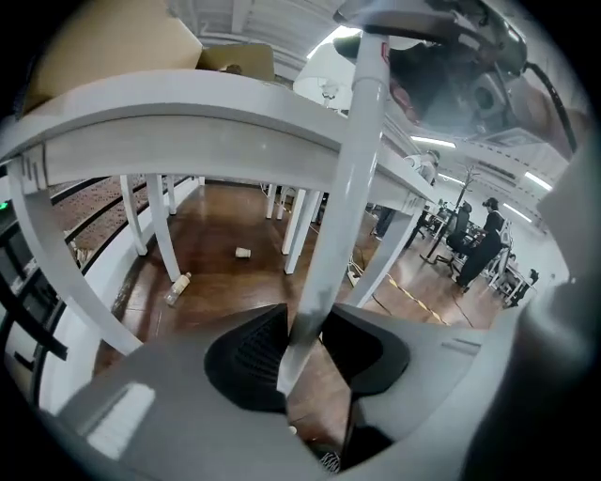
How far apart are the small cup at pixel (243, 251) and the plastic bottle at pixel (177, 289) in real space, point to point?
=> 50.6 centimeters
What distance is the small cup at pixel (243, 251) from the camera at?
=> 99.6 centimeters
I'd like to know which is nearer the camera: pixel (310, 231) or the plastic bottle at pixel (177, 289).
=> the plastic bottle at pixel (177, 289)
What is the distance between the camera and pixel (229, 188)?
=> 249.0 centimeters
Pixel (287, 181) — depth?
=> 13.4 centimeters
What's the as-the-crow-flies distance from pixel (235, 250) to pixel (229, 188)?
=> 196.5 centimeters
